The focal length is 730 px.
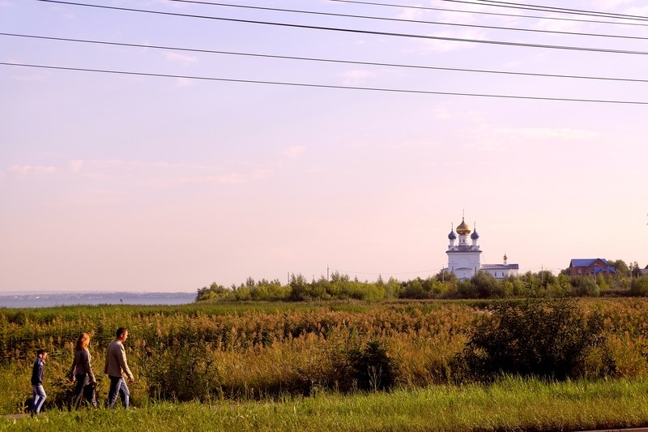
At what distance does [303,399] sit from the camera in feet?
50.5

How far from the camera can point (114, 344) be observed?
1458cm

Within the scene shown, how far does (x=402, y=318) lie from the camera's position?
112 feet

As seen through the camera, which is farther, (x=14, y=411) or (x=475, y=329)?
(x=475, y=329)

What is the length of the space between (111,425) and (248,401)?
416 cm

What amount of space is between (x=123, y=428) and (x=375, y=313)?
2583 centimetres

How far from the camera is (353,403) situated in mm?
13766

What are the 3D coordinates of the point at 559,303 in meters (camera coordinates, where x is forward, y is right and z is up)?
(18.31, 5.90, -2.19)

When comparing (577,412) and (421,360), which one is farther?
(421,360)

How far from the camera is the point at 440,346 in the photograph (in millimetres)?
20422

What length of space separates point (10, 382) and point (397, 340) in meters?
10.5

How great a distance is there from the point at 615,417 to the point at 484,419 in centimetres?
233

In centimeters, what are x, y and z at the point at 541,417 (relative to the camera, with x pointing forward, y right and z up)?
(1240, 369, -341)

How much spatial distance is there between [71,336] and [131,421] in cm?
2063

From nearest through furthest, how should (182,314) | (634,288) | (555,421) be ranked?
1. (555,421)
2. (182,314)
3. (634,288)

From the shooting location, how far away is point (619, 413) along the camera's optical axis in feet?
41.8

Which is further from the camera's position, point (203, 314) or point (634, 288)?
point (634, 288)

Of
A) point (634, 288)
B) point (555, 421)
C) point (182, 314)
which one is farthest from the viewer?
point (634, 288)

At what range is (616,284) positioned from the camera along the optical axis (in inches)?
3007

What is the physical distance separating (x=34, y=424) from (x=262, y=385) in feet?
23.4

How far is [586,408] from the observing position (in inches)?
509

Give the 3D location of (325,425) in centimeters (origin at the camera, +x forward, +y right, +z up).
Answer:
(1177, 2, -338)

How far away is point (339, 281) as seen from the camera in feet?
209
